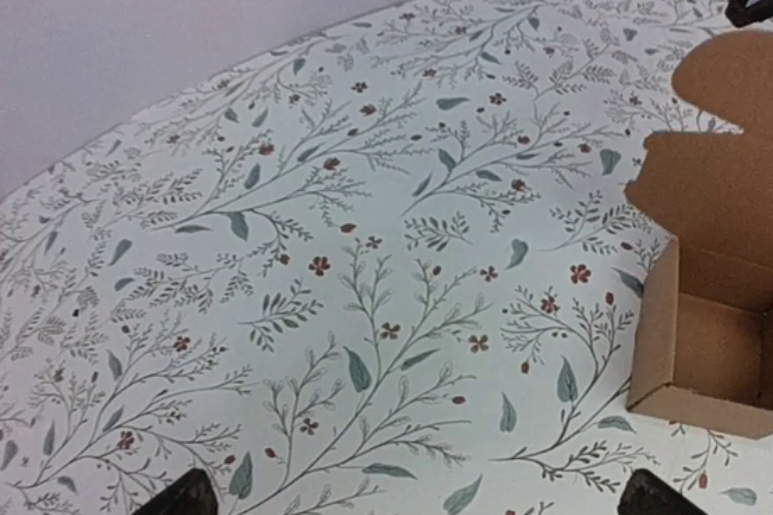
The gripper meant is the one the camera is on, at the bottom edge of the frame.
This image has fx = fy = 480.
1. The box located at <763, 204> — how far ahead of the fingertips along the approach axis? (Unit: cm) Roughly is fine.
14cm more.
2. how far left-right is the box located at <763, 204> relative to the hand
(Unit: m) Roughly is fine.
Approximately 0.18m to the right.
